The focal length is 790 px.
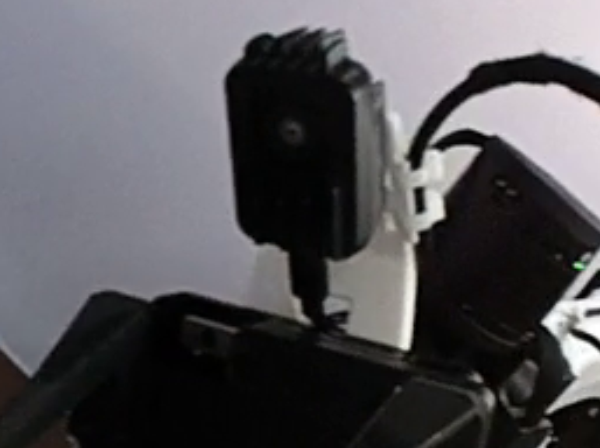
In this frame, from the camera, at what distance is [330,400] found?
19.7 cm

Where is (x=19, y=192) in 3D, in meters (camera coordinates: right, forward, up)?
(-0.296, 0.797, 0.035)

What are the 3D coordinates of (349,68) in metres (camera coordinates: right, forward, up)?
(0.011, 0.173, 0.034)

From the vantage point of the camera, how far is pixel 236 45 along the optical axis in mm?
750

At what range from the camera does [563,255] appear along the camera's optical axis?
0.814ft

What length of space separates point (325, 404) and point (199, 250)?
59.0 centimetres

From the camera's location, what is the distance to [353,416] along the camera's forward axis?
194 mm

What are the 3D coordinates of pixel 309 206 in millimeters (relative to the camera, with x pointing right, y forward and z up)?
(2, 191, 4)

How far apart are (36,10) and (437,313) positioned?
653 millimetres

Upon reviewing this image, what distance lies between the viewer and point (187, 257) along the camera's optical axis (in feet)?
2.560

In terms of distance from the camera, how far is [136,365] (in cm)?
20.7

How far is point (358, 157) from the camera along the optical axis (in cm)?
18.0

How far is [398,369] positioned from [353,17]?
592 millimetres

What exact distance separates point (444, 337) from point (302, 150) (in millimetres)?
107

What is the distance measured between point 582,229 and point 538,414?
106 millimetres

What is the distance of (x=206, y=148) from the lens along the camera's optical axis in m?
0.765

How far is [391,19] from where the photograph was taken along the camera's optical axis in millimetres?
729
